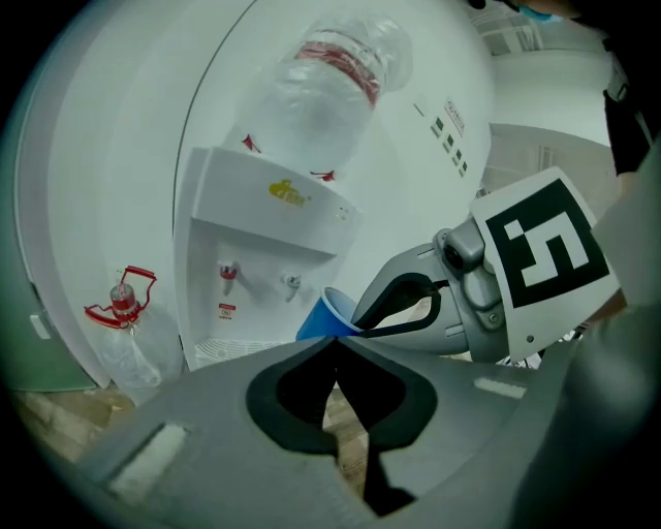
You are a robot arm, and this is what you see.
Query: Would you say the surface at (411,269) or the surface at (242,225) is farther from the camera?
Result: The surface at (242,225)
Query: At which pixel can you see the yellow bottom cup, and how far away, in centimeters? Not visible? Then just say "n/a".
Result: n/a
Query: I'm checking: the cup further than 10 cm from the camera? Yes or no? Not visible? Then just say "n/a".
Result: Yes
